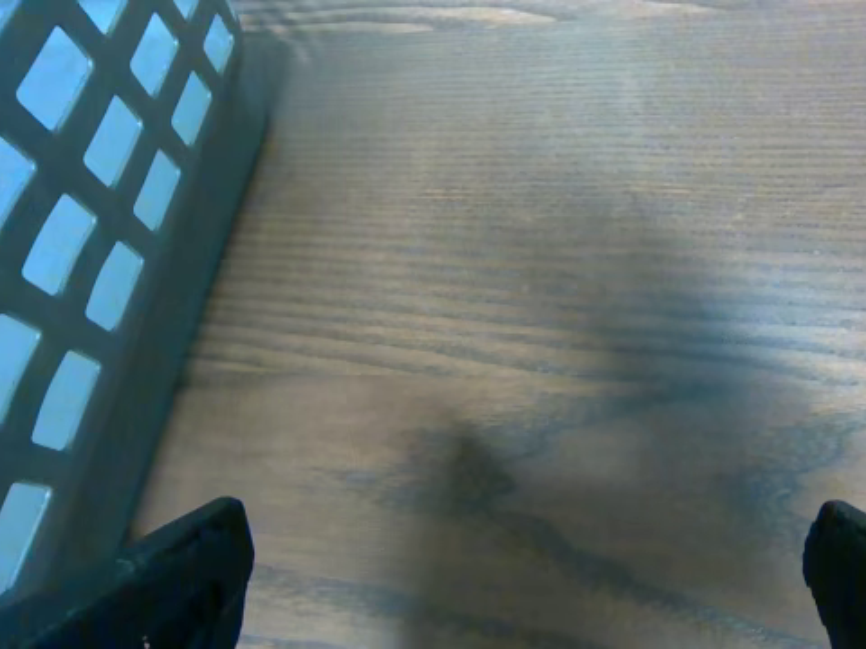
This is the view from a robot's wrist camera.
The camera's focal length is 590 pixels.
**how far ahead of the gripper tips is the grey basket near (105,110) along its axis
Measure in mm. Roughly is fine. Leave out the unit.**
102

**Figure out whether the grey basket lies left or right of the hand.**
left

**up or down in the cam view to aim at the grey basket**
up

